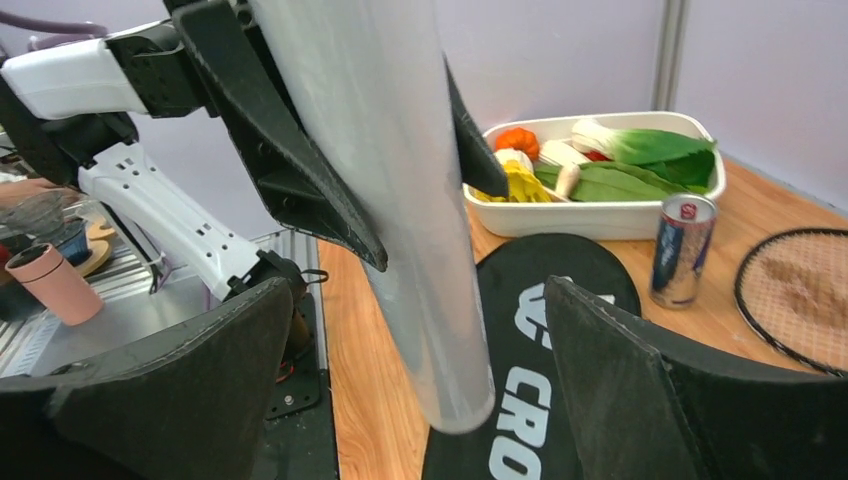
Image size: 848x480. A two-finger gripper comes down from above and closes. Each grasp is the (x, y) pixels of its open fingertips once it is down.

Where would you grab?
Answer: [[648, 225], [725, 236]]

